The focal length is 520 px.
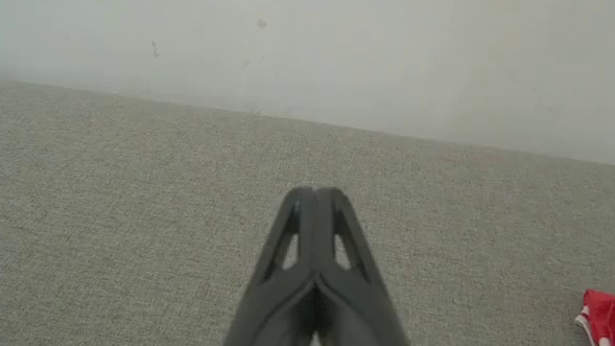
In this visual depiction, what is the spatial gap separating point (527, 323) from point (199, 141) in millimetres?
267

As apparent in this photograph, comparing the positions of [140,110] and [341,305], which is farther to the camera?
[140,110]

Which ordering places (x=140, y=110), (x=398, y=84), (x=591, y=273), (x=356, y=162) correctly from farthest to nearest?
(x=398, y=84) > (x=140, y=110) > (x=356, y=162) > (x=591, y=273)

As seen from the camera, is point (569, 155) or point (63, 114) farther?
point (569, 155)

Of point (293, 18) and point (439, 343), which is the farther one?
point (293, 18)

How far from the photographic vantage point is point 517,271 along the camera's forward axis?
323mm

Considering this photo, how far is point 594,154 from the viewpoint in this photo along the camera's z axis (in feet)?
1.860

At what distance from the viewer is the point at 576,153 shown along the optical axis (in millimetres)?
571

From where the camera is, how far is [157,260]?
0.299 meters

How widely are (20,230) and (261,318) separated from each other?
0.287 meters

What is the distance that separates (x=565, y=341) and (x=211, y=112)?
328 millimetres

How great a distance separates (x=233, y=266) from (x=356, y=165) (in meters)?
0.146

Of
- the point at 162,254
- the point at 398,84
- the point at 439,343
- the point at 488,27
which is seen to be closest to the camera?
the point at 439,343

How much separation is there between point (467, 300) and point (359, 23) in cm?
32.1

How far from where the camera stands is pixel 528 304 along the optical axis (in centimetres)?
30.2

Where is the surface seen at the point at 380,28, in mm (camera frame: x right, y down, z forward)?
(75, -148, 522)

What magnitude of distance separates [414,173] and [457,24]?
7.48 inches

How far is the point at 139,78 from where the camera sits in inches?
24.11

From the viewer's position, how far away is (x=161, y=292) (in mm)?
282

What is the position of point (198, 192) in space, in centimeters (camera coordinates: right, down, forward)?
(-7.4, 1.3, 35.4)

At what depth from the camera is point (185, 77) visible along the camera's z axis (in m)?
0.599

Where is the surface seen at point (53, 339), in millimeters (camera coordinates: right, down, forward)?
(-122, 80, 255)

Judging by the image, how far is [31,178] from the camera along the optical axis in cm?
35.1
